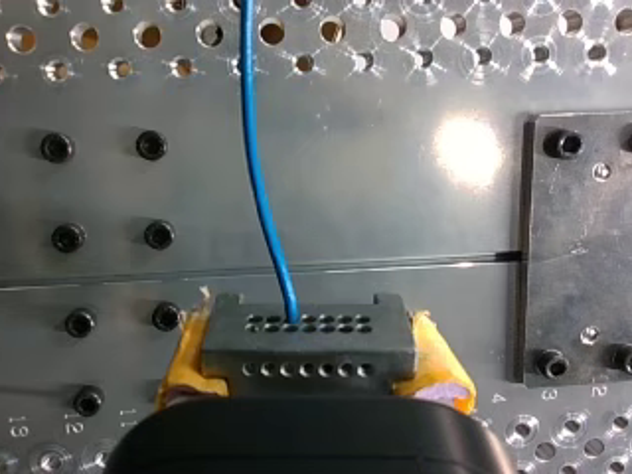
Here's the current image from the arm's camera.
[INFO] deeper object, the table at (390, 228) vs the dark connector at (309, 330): The table.
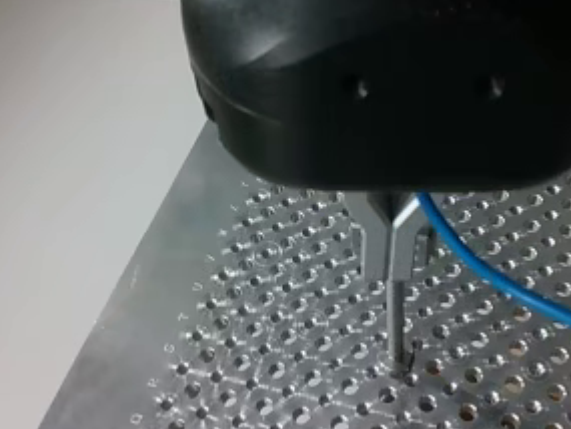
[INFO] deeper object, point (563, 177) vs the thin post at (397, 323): Point (563, 177).
